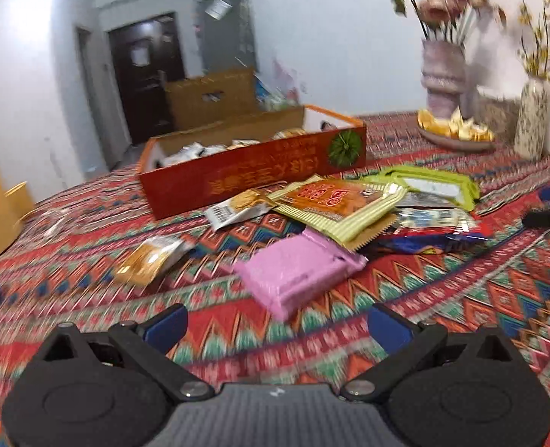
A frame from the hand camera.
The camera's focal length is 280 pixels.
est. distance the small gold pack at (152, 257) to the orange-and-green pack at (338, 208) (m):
0.19
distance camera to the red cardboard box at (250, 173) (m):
0.37
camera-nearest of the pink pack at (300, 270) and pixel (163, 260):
pink pack at (300, 270)
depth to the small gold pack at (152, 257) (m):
0.27
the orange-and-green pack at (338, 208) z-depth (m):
0.27
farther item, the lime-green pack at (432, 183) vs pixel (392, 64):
pixel (392, 64)
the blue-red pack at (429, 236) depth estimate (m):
0.24
